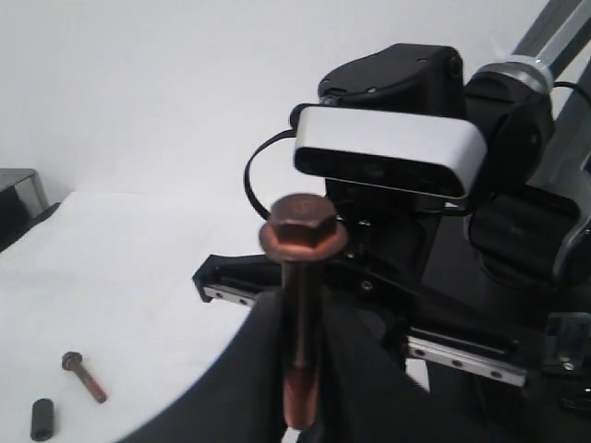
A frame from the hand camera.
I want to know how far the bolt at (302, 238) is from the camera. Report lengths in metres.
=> 0.096 m
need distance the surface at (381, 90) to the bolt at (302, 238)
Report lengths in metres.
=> 0.134 m
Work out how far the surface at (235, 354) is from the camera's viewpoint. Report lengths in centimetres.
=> 8.5 cm
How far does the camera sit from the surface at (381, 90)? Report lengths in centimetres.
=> 21.0 cm
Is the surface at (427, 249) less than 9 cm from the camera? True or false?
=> false
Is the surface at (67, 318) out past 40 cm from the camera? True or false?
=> true
